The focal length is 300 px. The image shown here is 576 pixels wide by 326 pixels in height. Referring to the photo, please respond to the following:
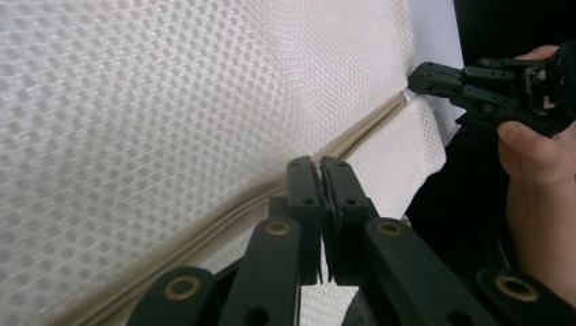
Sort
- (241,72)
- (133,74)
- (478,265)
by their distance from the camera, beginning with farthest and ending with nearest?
1. (478,265)
2. (241,72)
3. (133,74)

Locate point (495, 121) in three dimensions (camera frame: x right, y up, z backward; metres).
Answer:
(0.177, 0.036, -0.251)

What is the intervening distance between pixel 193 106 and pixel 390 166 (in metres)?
0.16

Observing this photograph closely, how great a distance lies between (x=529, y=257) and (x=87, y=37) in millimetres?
467

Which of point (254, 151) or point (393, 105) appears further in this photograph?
point (393, 105)

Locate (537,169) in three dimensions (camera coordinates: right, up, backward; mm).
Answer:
(225, -5, -264)

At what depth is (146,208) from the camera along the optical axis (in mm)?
99

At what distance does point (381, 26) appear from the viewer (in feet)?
0.75

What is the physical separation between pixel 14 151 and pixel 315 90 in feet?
0.43

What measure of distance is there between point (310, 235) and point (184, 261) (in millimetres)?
40

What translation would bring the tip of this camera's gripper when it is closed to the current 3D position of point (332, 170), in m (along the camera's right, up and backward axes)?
(0.005, 0.005, 0.013)

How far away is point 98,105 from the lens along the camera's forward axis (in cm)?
9.0

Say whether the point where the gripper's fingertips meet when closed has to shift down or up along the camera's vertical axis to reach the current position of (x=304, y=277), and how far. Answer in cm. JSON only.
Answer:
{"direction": "down", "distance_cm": 2.4}

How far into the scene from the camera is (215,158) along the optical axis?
11.6cm

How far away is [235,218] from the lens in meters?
0.10

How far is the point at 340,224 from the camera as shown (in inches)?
3.08

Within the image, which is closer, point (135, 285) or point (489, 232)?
point (135, 285)

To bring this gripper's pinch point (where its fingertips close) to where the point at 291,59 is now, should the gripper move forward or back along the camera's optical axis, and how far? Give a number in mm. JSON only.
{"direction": "forward", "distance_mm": 38}

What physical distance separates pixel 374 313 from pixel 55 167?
0.09 meters

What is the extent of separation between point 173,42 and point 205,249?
0.07 m

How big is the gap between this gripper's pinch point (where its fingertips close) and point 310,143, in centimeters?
5.0

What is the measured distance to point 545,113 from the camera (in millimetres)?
237

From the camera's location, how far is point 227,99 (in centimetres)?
12.1

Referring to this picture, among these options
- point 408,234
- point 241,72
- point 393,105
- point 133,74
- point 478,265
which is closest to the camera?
point 408,234

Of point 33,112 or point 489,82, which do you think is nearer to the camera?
point 33,112

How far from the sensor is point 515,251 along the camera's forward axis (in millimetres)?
372

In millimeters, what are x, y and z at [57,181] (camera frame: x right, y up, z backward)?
(-65, -5, -82)
